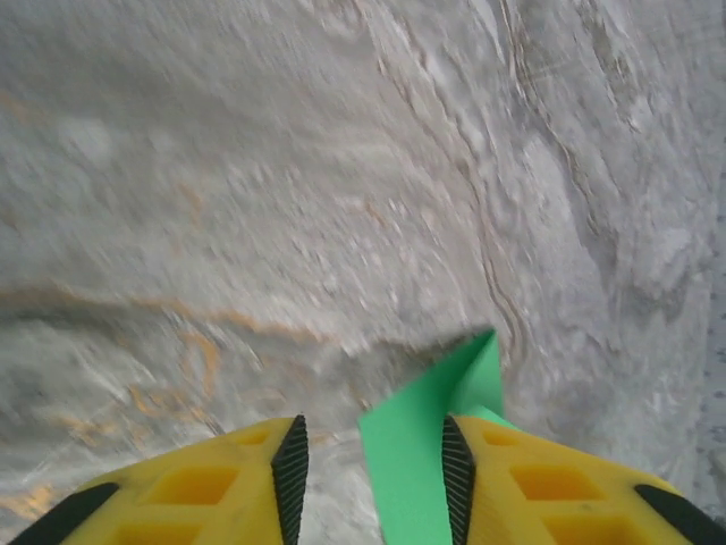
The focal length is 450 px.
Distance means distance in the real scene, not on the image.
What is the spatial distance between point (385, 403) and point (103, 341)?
0.108 meters

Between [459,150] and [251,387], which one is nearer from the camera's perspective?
[251,387]

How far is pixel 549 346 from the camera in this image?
0.280 m

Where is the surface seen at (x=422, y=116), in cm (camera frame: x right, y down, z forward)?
(2.2, -6.5, 18.5)

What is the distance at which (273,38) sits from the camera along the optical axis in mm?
136

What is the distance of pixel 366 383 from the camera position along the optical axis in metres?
0.173

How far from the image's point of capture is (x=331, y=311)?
0.522ft

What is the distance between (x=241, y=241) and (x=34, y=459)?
73 millimetres

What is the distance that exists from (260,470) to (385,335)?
0.115 meters

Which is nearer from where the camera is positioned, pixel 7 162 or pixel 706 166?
pixel 7 162

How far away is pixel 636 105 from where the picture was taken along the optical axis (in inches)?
14.16

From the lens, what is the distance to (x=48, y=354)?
0.102 metres

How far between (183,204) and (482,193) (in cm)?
14.5

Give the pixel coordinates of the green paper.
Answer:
[437,432]

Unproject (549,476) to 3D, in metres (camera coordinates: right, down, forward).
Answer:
(0.028, 0.032, 0.069)

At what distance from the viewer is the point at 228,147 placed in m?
0.129

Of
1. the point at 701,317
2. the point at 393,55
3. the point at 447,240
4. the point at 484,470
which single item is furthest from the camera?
the point at 701,317

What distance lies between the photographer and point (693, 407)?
23.30 inches
